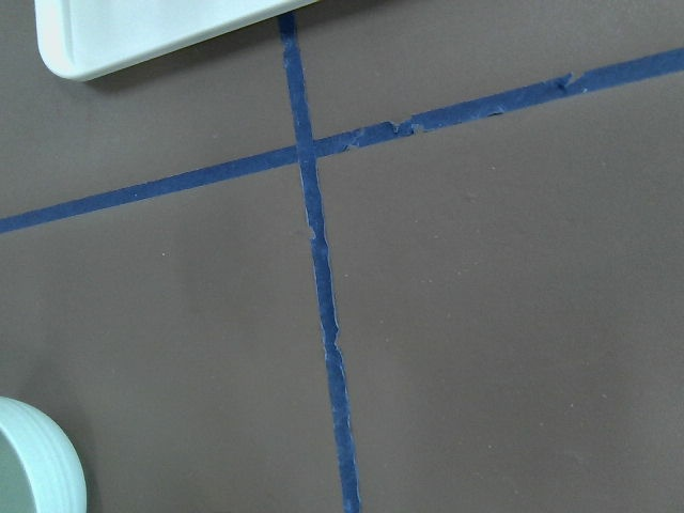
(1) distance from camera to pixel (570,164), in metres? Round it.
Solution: About 0.23 metres.
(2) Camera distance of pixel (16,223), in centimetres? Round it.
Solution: Its depth is about 34 centimetres.
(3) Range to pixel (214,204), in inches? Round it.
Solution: 11 inches.
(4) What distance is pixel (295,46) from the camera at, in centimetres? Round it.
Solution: Around 27 centimetres.
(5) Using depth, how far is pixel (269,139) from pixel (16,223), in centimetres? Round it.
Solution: 20 centimetres
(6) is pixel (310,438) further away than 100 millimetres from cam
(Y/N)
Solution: Y
